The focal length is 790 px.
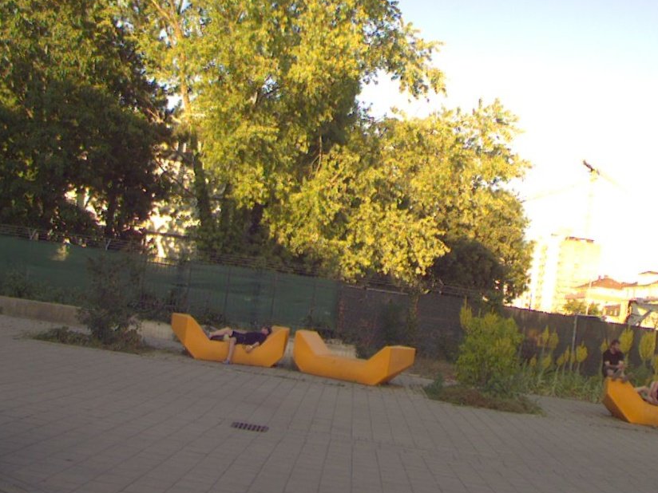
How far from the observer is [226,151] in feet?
112

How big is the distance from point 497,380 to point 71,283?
46.1ft

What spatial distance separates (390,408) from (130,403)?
531 cm

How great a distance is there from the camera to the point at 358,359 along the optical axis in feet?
60.5

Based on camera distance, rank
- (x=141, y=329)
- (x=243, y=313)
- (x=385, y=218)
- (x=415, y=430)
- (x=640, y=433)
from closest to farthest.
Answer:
(x=415, y=430), (x=640, y=433), (x=141, y=329), (x=243, y=313), (x=385, y=218)

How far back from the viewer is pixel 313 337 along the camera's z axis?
62.1 feet

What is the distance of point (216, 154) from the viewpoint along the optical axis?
33.2 meters

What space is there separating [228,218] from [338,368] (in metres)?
19.6

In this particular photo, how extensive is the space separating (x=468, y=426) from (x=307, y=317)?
948cm

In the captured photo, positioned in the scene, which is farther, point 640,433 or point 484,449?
point 640,433

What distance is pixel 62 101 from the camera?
3208cm

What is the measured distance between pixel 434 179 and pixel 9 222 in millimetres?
18967

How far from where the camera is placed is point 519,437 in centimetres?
1276

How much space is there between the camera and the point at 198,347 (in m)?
18.1

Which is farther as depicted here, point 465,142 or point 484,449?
point 465,142

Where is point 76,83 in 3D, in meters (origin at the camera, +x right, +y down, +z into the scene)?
(-10.88, -6.72, 33.86)

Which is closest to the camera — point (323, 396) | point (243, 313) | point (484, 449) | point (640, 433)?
point (484, 449)

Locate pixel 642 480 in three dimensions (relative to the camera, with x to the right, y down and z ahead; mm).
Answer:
(4122, 2982, 10421)

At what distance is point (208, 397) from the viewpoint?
1217 cm

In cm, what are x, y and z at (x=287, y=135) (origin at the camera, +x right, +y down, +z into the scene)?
(-189, -487, 3630)

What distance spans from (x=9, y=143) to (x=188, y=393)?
23.9 metres

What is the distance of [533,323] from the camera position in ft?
80.8

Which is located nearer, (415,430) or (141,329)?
(415,430)
